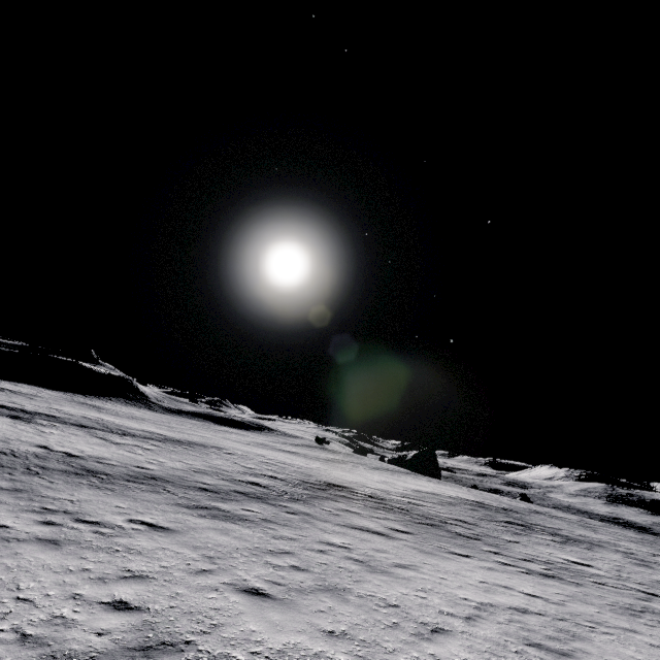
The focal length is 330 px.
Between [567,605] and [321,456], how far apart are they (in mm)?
40402

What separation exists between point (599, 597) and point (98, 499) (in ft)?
55.3

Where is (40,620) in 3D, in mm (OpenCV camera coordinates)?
(-3842, 3856, 4383)

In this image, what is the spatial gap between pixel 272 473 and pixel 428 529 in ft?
35.4

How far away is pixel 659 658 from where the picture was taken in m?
7.43

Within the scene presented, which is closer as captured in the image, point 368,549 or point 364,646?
point 364,646

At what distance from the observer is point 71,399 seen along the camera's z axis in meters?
47.3

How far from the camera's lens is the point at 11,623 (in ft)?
13.8

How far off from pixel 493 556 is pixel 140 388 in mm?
79027

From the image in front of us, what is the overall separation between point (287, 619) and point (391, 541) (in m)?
8.14

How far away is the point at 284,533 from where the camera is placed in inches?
419

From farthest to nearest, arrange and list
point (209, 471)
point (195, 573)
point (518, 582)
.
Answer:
point (209, 471) → point (518, 582) → point (195, 573)

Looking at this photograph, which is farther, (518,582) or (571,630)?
(518,582)

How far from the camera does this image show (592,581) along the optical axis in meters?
13.5

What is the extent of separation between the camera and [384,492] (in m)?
25.9

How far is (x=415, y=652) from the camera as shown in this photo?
5531 millimetres

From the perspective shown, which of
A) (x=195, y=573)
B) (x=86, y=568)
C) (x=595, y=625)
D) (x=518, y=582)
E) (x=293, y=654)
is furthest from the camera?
(x=518, y=582)

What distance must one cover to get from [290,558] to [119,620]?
4.71 metres

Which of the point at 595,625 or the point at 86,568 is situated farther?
the point at 595,625

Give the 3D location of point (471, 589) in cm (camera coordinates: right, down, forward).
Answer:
(398, 729, 927)

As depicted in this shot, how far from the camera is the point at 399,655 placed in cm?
534

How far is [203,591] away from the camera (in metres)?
6.02

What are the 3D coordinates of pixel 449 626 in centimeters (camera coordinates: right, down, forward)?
(243, 604, 673)
